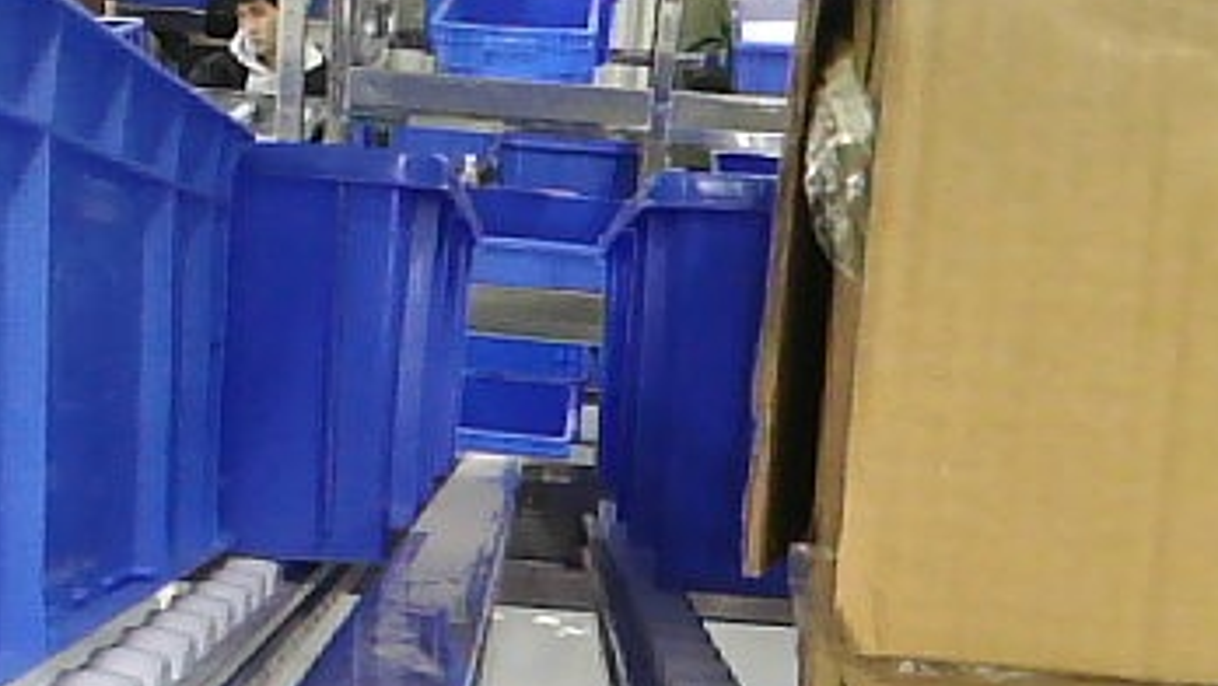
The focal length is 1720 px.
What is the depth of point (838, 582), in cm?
38.8
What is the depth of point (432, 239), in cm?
75.9
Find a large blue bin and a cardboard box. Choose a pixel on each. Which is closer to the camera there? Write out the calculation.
Large blue bin: pixel (691, 246), depth: about 72.4 cm
Cardboard box: pixel (1181, 439), depth: about 38.3 cm
Comparison: 38.3 < 72.4
Closer: cardboard box
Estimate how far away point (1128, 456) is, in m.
0.38
